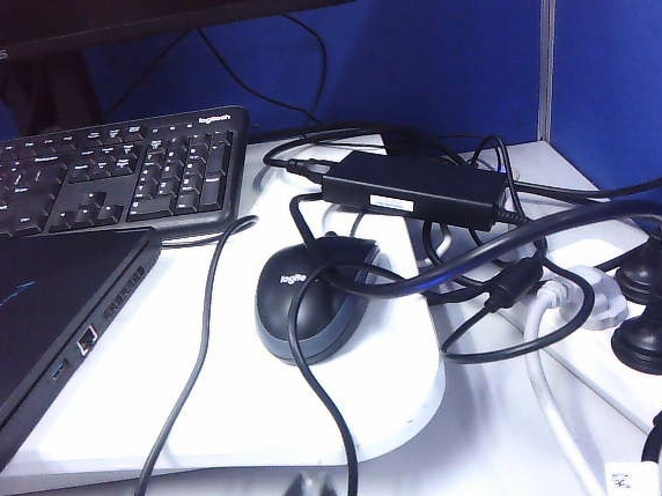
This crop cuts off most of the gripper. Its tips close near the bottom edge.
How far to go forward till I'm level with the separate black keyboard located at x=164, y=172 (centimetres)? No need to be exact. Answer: About 35 cm.
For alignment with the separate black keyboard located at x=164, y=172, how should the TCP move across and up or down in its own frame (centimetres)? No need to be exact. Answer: 16 cm left and 7 cm down.
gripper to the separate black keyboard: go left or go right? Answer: Left.
